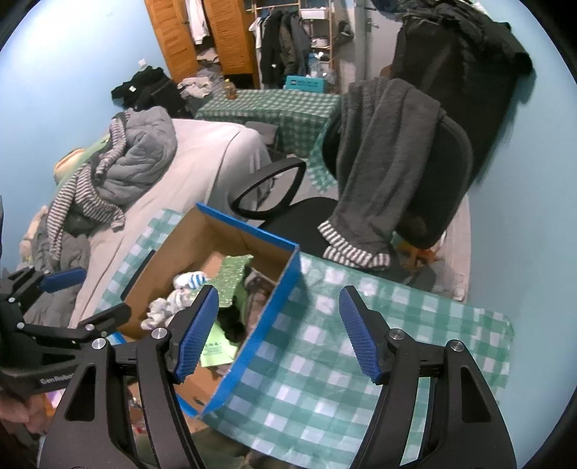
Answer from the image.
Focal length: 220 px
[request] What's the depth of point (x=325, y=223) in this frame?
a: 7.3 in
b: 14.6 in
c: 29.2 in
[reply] c
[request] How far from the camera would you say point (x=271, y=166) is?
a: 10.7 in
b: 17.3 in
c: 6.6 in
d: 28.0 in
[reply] d
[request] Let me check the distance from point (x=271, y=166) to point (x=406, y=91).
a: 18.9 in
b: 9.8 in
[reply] a
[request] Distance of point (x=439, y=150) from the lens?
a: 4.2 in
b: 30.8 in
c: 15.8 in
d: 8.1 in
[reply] c
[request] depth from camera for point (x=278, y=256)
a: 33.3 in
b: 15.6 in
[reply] b
